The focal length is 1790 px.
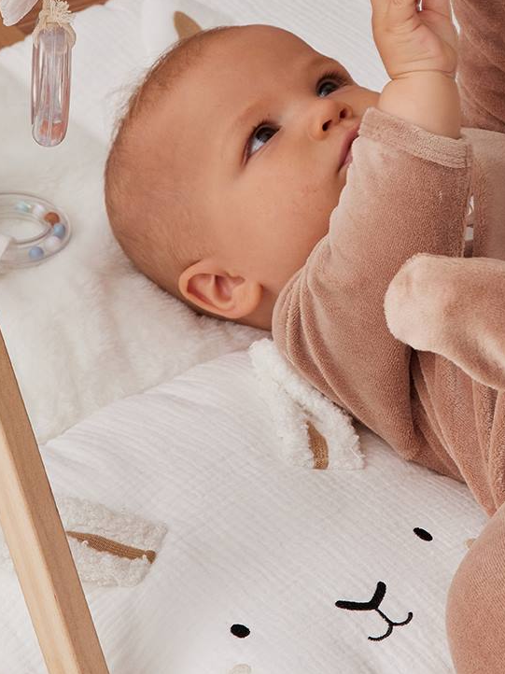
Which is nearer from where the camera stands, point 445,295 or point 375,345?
point 445,295

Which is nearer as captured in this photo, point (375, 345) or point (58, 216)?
point (375, 345)

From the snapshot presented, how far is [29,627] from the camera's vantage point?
3.31ft

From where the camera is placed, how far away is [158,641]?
99cm

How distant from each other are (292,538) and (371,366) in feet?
0.35

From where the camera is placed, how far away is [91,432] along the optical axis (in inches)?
43.7

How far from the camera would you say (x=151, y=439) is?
110 cm

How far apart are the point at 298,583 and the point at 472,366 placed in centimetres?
25

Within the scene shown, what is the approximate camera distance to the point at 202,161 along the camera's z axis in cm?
108

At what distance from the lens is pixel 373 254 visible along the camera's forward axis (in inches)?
38.3

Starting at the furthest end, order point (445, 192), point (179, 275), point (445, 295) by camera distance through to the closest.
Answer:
point (179, 275), point (445, 192), point (445, 295)

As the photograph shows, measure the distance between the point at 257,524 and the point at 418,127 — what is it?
25 centimetres

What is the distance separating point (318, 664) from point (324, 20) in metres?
0.61

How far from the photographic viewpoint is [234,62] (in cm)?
109

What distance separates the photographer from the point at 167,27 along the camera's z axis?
1.32 m

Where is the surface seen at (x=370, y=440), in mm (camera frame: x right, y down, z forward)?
(72, 63, 1101)

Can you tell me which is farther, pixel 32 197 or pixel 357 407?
pixel 32 197

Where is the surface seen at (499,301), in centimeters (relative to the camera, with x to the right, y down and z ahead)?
(11, -2, 79)

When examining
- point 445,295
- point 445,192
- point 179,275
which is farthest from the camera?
point 179,275

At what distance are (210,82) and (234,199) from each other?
0.07 metres

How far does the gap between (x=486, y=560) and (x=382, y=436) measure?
0.17 metres

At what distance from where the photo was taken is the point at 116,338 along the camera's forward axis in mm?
1168

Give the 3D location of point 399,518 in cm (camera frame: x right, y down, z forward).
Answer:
(9, 11, 105)
